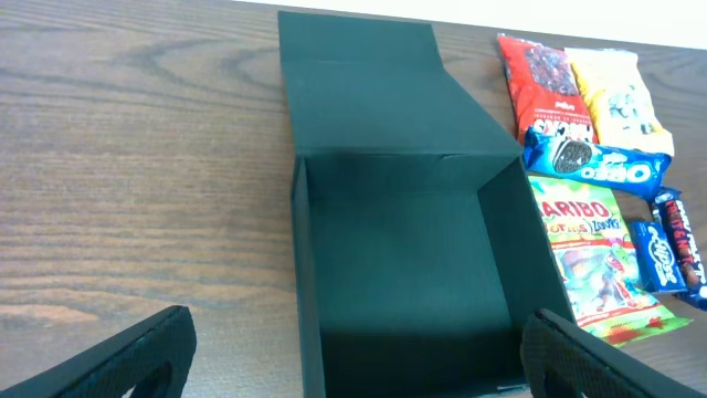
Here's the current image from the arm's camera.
The blue packet at pixel (620, 169) — left of the gripper or not?
Answer: Nope
Tell me the along-axis distance from the gripper's tips to the blue packet at pixel (620, 169).
Answer: Close to 0.301m.
